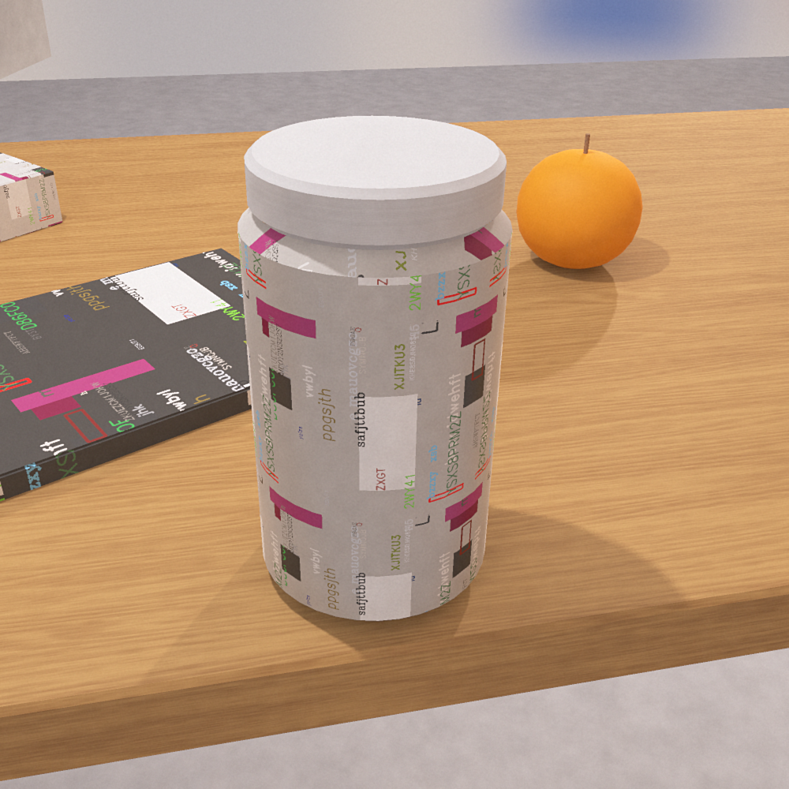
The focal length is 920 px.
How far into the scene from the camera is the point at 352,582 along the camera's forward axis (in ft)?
0.872

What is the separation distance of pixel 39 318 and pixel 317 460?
23.9 cm

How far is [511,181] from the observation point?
2.111ft

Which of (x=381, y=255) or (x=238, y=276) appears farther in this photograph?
(x=238, y=276)

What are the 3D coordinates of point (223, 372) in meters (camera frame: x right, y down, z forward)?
(-0.072, -0.010, 0.389)

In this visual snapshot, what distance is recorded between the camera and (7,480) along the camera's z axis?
0.327 meters

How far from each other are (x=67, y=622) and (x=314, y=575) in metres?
0.078

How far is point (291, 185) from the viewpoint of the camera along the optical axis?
0.702ft

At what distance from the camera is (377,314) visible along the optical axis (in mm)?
220

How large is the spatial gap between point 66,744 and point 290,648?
68 millimetres

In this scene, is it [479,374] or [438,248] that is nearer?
[438,248]

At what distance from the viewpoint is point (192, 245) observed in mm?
534

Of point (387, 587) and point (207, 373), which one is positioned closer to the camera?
point (387, 587)

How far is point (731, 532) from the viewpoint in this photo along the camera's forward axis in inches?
12.60

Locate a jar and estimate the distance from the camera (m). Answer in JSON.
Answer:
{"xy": [374, 357], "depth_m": 0.227}

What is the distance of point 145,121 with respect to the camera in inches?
156.24

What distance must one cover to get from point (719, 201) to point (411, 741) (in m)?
0.921

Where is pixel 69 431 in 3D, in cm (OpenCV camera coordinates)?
(-12.4, 1.4, 34.9)
